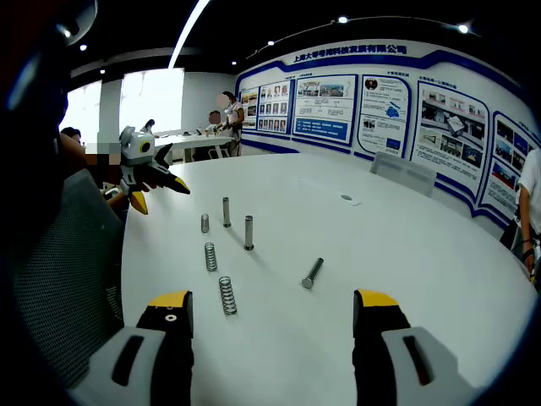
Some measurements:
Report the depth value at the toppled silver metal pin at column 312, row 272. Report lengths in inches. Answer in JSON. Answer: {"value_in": 9.3}
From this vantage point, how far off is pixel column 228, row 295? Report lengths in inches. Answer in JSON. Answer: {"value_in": 7.7}
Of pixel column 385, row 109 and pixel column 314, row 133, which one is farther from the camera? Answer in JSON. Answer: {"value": "pixel column 314, row 133"}
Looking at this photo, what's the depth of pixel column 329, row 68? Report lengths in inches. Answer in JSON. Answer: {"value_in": 75.4}
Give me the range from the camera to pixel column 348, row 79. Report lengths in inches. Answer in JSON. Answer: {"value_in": 69.3}
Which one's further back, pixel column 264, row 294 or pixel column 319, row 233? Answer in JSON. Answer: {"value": "pixel column 319, row 233"}
